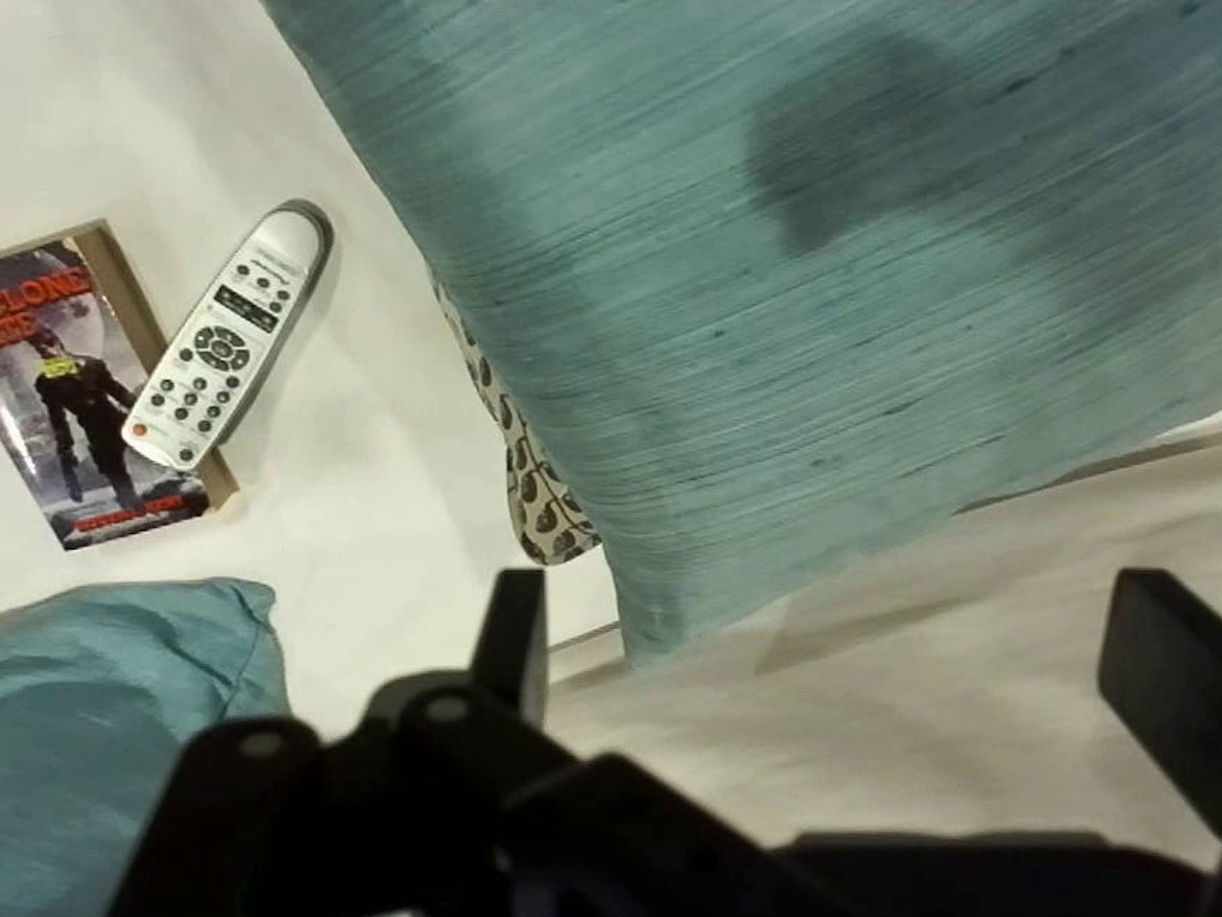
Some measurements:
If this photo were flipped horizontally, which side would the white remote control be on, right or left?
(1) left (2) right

(2) right

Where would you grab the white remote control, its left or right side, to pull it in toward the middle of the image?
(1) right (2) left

(1) right

